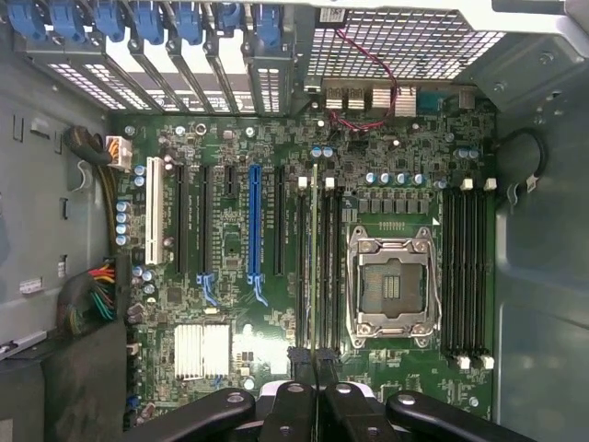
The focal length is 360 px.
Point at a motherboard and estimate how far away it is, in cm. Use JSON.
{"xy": [274, 235], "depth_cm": 30.3}
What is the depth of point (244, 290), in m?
0.303
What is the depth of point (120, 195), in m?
0.299
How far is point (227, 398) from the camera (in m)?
0.098
